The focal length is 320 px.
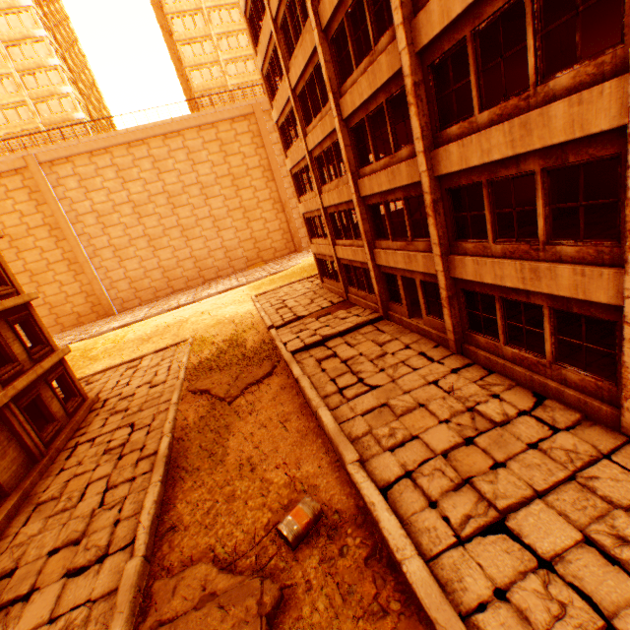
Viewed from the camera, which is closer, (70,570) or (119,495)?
(70,570)

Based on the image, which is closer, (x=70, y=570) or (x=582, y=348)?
(x=582, y=348)

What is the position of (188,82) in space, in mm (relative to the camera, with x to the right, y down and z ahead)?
(-18422, -33904, 45875)

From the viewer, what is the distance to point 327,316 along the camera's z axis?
18.0 meters

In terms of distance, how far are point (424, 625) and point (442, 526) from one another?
5.06 ft

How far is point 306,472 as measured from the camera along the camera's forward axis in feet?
27.0

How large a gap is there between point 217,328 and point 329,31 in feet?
60.8

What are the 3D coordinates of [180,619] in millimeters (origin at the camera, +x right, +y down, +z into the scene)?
(-2424, 5497, 5684)

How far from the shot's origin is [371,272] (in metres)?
14.9

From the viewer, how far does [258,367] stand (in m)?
14.9

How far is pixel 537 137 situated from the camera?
6008 mm

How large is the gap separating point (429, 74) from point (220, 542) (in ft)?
39.8

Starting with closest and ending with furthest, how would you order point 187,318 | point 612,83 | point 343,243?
point 612,83 < point 343,243 < point 187,318

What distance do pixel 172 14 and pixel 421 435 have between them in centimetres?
5774

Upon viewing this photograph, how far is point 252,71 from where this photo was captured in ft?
149

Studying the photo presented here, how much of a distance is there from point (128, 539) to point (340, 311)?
13526 millimetres

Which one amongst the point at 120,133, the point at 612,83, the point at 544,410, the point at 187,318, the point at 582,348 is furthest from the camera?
the point at 120,133

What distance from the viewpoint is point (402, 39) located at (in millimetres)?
8047

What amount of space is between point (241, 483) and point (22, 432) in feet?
32.3

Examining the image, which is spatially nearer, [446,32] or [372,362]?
[446,32]

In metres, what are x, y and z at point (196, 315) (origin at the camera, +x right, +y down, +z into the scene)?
(-10.06, 0.04, 26.70)

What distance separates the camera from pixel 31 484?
11422 millimetres

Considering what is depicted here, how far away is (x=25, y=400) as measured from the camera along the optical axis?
42.5ft
